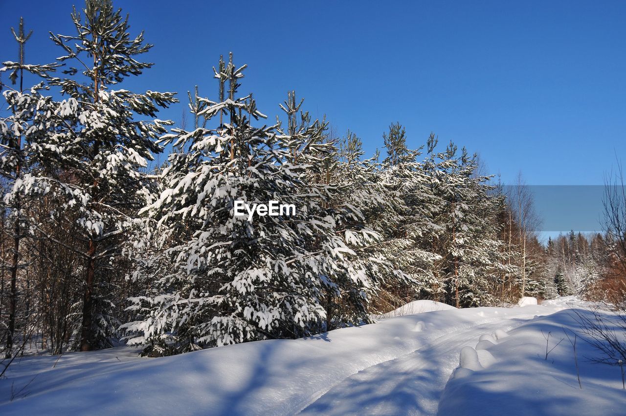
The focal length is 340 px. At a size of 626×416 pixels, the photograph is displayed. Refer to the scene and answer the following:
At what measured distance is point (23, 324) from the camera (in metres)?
7.73

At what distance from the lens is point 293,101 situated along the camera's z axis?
454 inches

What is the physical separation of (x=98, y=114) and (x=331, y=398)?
9.28 m

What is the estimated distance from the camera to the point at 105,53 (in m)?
10.0

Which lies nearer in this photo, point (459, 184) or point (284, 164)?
point (284, 164)

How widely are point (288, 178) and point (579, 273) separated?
58147mm

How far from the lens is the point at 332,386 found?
4.75 metres

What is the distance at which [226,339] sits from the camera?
661 cm

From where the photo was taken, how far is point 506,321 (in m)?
11.8

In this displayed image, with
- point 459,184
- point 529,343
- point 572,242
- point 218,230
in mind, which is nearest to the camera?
point 529,343

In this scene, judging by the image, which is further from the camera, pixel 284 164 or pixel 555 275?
pixel 555 275

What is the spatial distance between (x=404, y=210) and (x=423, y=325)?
8172 mm

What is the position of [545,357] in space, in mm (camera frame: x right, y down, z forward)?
(3707, 2374, 5344)

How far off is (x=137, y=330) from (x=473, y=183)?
76.4 ft

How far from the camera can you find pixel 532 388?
3639mm

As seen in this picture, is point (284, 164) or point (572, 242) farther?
point (572, 242)

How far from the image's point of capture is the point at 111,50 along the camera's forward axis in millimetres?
10148

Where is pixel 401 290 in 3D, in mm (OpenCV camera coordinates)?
(5370, 5015, 20281)

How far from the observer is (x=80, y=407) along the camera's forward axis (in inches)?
123

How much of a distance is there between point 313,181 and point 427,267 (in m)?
10.2

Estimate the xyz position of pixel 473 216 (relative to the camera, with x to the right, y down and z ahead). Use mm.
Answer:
(9973, 501, 20812)

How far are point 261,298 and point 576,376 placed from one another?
545 cm

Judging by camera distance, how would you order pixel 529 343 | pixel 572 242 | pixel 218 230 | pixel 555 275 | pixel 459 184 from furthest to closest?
pixel 572 242 → pixel 555 275 → pixel 459 184 → pixel 218 230 → pixel 529 343
